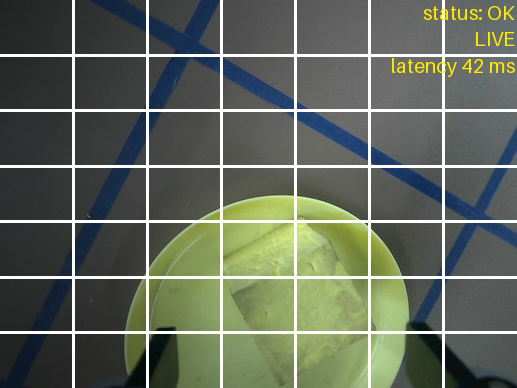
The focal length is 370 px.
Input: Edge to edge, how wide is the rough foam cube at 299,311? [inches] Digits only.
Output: 2.3
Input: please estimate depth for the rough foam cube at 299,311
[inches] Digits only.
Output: 7.6
